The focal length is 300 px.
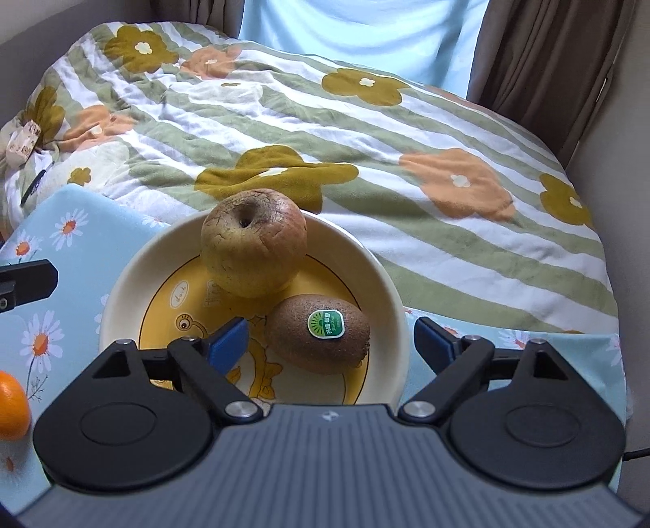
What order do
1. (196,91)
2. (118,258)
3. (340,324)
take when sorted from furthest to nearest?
(196,91)
(118,258)
(340,324)

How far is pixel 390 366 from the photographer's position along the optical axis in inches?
6.71

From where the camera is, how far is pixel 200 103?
2.393 ft

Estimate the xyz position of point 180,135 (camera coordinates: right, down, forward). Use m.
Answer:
(-0.363, -0.281, 0.646)

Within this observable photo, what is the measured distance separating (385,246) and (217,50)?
3.462 feet

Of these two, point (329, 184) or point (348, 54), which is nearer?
point (329, 184)

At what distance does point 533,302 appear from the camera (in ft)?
1.44

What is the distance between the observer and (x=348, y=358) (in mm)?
168

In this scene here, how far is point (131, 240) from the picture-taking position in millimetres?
235

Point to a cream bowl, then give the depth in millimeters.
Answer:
(122, 293), 172 millimeters

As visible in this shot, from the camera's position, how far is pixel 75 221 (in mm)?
237

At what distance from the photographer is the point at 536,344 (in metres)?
0.08

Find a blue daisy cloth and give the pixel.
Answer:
[45, 325]

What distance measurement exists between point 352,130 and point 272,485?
0.75m

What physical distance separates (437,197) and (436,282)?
18.8cm

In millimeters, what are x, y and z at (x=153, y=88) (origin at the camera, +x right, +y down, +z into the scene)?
(-567, -524, 761)

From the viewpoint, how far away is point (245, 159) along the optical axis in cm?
60.8

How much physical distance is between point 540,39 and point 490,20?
21.2 cm

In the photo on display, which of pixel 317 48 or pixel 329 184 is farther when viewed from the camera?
pixel 317 48

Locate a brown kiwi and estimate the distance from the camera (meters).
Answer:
(319,339), 0.165 meters
